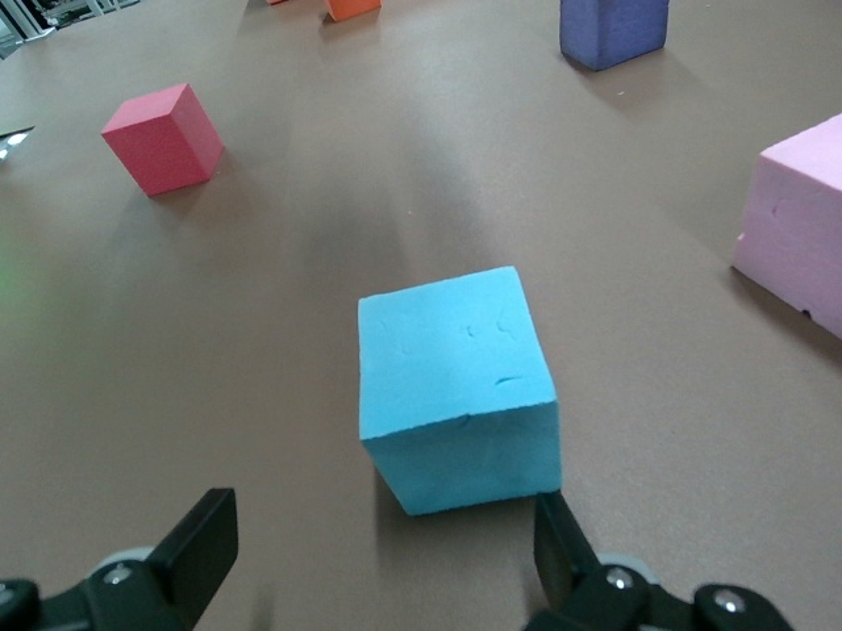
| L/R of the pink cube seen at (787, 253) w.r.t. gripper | Right |
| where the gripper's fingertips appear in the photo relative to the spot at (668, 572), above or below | Above |
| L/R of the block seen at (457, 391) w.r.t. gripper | Right |
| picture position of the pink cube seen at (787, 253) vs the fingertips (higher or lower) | Higher |
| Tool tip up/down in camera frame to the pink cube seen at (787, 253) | Up |
